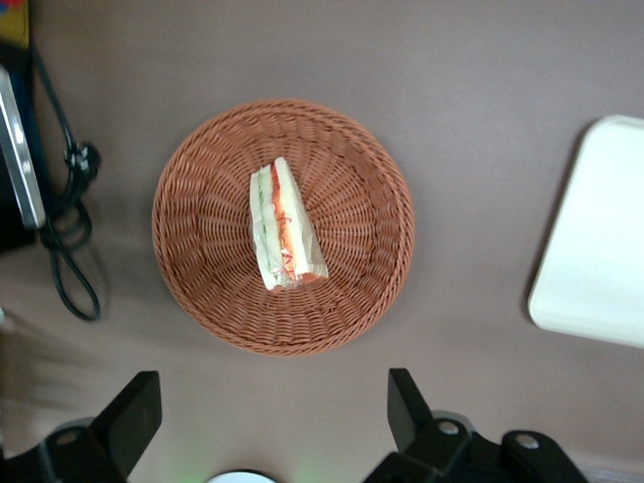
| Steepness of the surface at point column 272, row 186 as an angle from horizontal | 50° |
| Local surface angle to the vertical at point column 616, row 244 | 89° |
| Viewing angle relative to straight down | 14° |
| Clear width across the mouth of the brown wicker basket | 27 centimetres |
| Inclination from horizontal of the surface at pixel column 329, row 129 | 62° |
